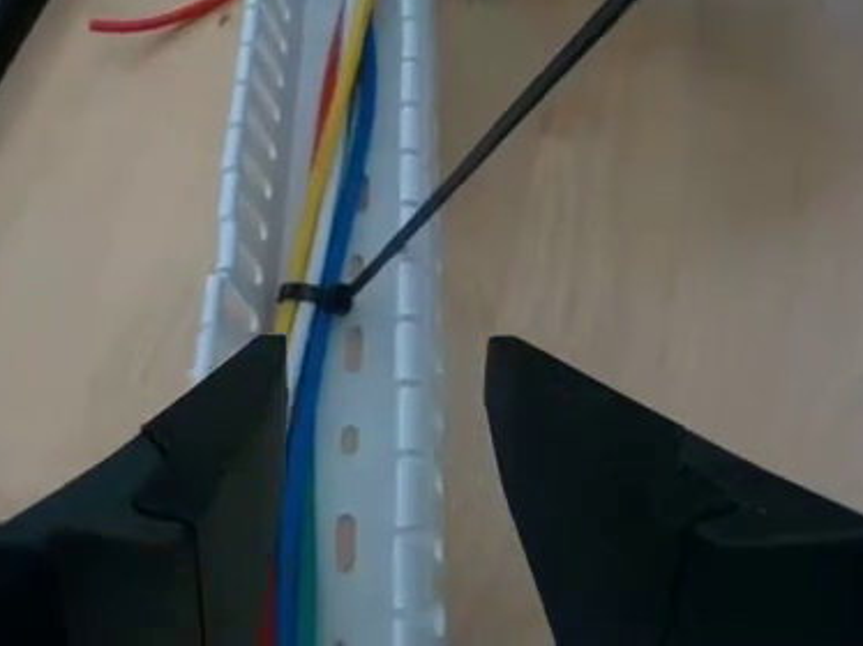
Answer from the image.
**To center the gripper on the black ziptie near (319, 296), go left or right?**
left

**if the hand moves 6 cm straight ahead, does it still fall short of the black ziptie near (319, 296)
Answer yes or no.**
yes

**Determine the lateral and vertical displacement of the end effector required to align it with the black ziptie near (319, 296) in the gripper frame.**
left: 1.3 cm / down: 3.3 cm

